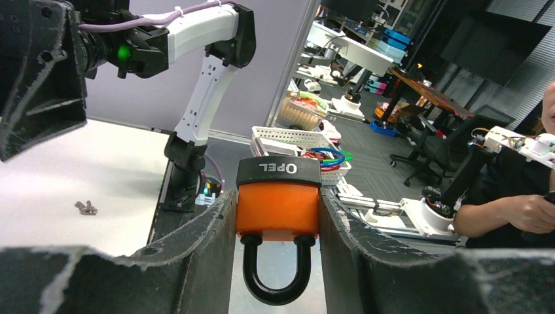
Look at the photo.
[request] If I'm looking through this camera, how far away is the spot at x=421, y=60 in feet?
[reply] 15.0
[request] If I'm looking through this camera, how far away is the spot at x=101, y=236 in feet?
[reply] 1.8
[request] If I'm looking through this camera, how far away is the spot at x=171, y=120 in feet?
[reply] 3.1
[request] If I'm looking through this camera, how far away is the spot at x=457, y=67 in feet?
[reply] 13.8
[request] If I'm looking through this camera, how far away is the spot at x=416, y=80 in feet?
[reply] 12.3
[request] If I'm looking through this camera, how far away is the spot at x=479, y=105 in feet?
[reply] 12.7
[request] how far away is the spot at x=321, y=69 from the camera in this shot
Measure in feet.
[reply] 5.0
